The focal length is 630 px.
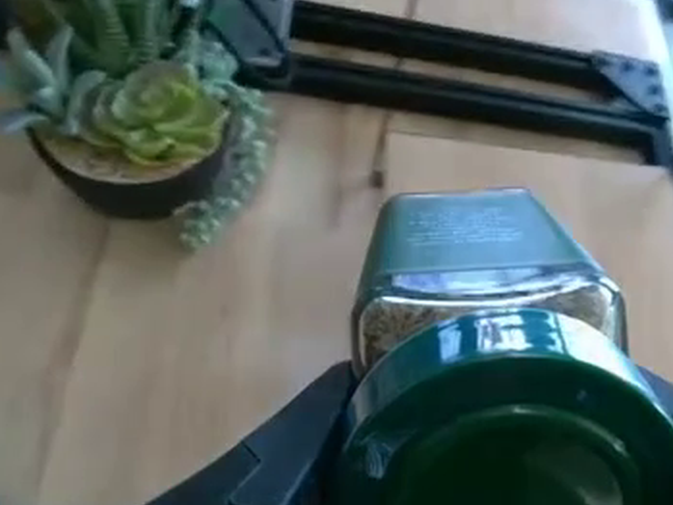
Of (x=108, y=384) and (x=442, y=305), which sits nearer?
(x=442, y=305)

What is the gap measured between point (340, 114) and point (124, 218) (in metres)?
0.16

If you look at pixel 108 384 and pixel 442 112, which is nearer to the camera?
pixel 108 384

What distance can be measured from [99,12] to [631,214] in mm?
314

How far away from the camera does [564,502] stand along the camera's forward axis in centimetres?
7.1

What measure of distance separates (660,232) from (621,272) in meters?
0.04

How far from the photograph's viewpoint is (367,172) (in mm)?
424

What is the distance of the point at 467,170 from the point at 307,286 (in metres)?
0.12

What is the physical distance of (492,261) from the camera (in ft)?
0.33

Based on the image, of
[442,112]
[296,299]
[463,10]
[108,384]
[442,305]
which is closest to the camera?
[442,305]

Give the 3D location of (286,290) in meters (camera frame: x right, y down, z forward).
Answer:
(-0.028, 0.022, 0.375)

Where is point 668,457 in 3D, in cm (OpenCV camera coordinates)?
(3.9, 2.4, 6.7)

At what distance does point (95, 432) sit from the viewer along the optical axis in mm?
327

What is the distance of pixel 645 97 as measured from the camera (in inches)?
18.02

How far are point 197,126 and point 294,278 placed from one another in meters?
0.10

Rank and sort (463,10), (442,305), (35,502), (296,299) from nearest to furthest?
(442,305) → (35,502) → (296,299) → (463,10)

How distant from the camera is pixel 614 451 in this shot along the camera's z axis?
6.8 cm

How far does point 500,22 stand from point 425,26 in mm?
80

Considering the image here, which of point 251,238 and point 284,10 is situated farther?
point 284,10

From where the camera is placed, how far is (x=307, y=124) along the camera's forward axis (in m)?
0.44

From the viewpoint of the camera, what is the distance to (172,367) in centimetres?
34.7

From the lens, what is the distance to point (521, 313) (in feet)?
0.26

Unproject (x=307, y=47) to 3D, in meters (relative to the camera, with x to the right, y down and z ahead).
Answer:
(-0.019, -0.150, 0.472)
